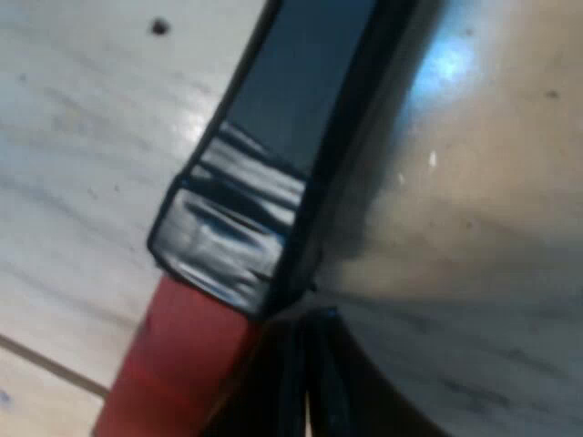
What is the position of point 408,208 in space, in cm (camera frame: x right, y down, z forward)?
(2.0, -0.4, 10.1)

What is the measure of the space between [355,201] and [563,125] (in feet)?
0.121

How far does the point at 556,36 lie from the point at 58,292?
0.396ft

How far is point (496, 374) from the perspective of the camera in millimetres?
105

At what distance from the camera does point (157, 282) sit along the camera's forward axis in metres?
0.127

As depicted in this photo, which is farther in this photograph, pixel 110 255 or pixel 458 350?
pixel 110 255

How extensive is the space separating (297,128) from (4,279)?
95 millimetres

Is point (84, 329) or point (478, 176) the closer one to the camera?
point (478, 176)

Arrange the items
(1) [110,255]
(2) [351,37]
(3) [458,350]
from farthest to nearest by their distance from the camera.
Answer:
(1) [110,255]
(3) [458,350]
(2) [351,37]

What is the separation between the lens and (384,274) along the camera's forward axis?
107 millimetres

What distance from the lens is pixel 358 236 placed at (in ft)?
0.350

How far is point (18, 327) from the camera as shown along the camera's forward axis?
0.147m

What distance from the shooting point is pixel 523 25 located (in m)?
0.087

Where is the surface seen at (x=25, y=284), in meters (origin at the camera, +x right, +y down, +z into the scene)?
(-0.069, 0.014, 0.142)

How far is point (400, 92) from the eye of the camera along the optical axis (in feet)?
0.317

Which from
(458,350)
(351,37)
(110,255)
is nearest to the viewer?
(351,37)

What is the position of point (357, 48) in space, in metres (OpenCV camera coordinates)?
(0.009, -0.027, 0.084)

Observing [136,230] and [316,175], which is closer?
[316,175]

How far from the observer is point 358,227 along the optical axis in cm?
10.6

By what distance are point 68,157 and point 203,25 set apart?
0.045 metres

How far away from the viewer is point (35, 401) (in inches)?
6.02

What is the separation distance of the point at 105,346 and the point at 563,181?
0.356ft

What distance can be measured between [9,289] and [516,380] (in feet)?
0.401
